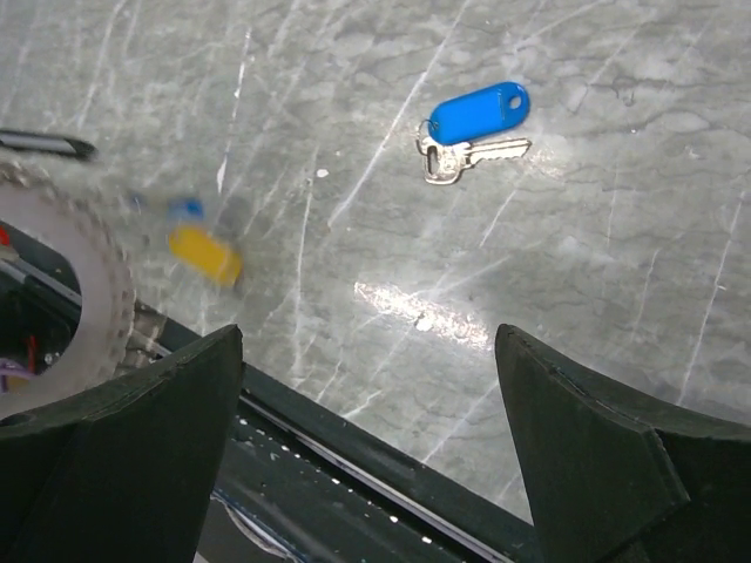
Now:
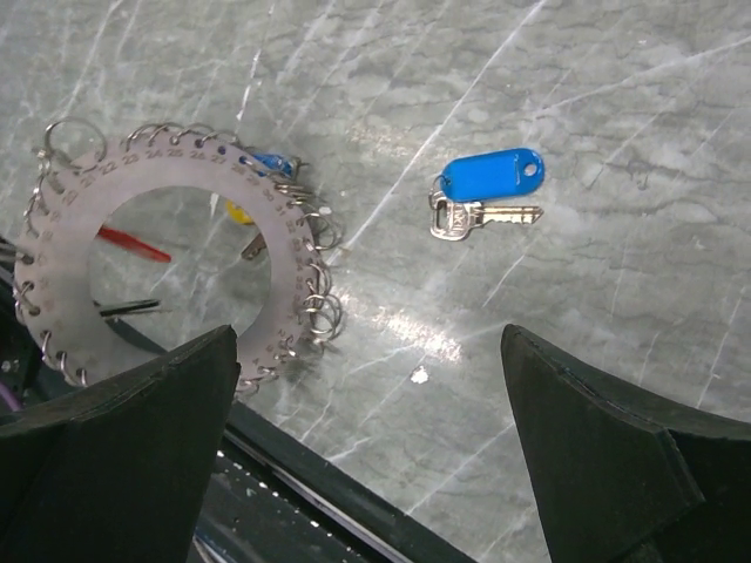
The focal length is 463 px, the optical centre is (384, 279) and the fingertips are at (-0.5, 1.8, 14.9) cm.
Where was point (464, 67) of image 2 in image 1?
[443, 11]
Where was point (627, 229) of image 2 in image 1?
[617, 148]
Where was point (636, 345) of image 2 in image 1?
[636, 265]
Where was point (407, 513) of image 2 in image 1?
[423, 462]
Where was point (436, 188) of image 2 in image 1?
[424, 134]
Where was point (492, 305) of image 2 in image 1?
[489, 244]
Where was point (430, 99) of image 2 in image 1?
[412, 48]
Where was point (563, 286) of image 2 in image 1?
[558, 215]
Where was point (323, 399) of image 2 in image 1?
[334, 358]
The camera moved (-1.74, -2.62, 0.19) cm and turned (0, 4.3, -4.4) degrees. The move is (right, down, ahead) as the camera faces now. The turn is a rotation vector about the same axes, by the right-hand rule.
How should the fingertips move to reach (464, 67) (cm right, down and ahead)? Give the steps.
Same point in image 1: (443, 11)
Lens distortion: small
Without the rotation = (443, 11) rotated by (0, -4.3, 4.4) degrees = (428, 17)
Parallax in y = 17 - 67 = -50 px
Pixels from centre = 17 - 279 = -262 px
Depth = (focal length * move down - pixels from centre * move ahead) / parallax = (463 * (-2.62) - (-262) * 0.19) / (-50) = (-1213.06 - (-49.78)) / (-50) = -1163.28 / (-50) = 23.3 cm
Right of the camera = (x - centre x) * depth / focal length = (464 - 384) * 23.3 / 463 = 4.0 cm
Down from the camera = (y - centre y) * depth / focal length = (67 - 279) * 23.3 / 463 = -10.7 cm
From the fingertips = (right, down, depth) - fingertips = (4.0, -10.7, 23.3) - (-0.5, 1.8, 14.9) = (4.5, -12.5, 8.4) cm
If I closed now, would that point be between the fingertips? no
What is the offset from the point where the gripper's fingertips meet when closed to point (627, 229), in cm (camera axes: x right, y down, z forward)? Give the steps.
Same point in image 1: (617, 148)
Lens distortion: small
Without the rotation = (617, 148) rotated by (0, -4.3, 4.4) degrees = (584, 169)
Parallax in y = 169 - 229 = -60 px
Pixels from centre = 169 - 279 = -110 px
Depth = (focal length * move down - pixels from centre * move ahead) / parallax = (463 * (-2.62) - (-110) * 0.19) / (-60) = (-1213.06 - (-20.9)) / (-60) = -1192.16 / (-60) = 19.9 cm
Right of the camera = (x - centre x) * depth / focal length = (627 - 384) * 19.9 / 463 = 10.4 cm
Down from the camera = (y - centre y) * depth / focal length = (229 - 279) * 19.9 / 463 = -2.1 cm
From the fingertips = (right, down, depth) - fingertips = (10.4, -2.1, 19.9) - (-0.5, 1.8, 14.9) = (10.9, -3.9, 5.0) cm
If I closed now, would that point be between the fingertips? no
